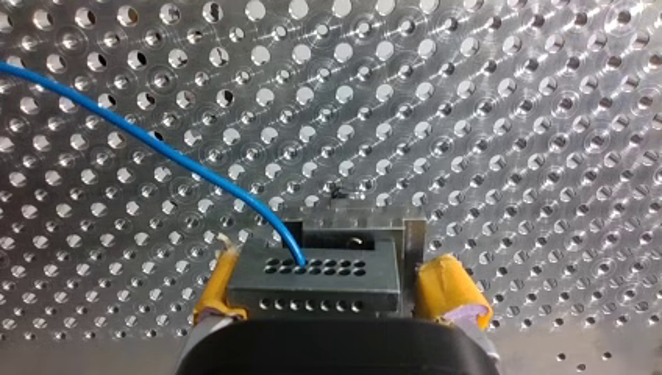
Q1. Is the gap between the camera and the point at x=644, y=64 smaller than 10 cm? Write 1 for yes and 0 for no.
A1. 0

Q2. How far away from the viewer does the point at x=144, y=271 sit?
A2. 28.4 cm.

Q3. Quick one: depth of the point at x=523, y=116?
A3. 24.0 cm.

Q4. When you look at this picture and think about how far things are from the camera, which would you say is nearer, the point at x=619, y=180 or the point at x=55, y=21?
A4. The point at x=55, y=21.

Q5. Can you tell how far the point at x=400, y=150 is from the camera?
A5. 24.9 cm.

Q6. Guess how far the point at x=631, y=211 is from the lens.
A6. 26.4 cm.

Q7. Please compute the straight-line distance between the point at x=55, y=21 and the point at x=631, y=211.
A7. 31.4 cm.

